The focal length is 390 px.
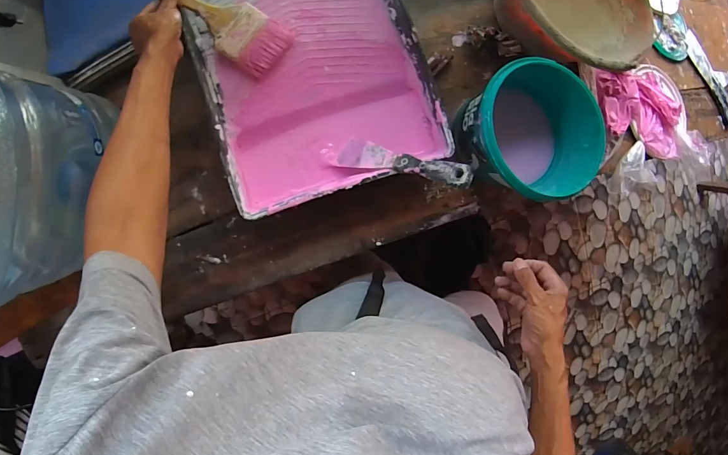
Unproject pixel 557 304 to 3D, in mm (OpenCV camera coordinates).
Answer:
(223, 82, 405)

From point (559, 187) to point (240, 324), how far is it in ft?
3.815

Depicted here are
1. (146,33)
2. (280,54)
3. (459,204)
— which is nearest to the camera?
(146,33)

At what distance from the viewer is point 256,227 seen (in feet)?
1.801

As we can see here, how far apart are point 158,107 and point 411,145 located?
0.331 m

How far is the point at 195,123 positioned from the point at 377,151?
0.834 ft

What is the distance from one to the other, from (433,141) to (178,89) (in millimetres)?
361

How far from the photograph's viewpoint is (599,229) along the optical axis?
135.0cm

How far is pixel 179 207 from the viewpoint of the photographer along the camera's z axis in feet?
1.772

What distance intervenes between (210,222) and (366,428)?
1.351 ft

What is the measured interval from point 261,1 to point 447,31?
0.274 metres

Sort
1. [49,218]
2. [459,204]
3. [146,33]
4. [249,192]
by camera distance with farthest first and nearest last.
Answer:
[459,204], [249,192], [146,33], [49,218]

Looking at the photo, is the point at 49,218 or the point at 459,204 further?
the point at 459,204

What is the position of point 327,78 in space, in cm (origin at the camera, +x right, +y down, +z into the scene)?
(-4.7, -20.0, 49.8)

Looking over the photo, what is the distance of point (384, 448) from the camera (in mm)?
235

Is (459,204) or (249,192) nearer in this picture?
(249,192)

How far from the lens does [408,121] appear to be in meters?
0.528

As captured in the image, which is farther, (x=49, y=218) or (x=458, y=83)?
(x=458, y=83)

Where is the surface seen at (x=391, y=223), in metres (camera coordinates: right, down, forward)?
(0.040, -0.006, 0.572)

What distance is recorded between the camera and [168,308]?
1.802 ft

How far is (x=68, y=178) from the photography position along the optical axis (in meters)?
0.322

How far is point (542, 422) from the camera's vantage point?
1.214 ft

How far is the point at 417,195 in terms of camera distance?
0.566m
